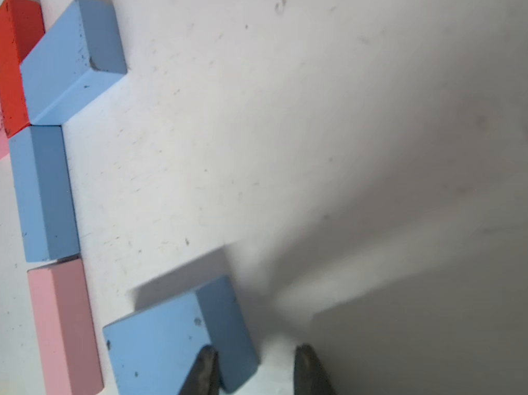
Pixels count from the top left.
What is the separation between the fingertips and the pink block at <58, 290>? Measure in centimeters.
About 11.2 centimetres
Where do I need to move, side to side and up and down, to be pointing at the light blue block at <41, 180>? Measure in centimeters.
10.1 centimetres left, 0.9 centimetres up
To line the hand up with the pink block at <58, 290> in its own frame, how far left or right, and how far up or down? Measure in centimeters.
9.1 centimetres left, 3.2 centimetres down
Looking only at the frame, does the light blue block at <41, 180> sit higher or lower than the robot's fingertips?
Higher
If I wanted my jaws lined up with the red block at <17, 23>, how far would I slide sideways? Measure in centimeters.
11.7 centimetres left
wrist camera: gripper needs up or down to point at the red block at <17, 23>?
Up
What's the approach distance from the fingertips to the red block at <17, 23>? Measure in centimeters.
About 11.6 centimetres
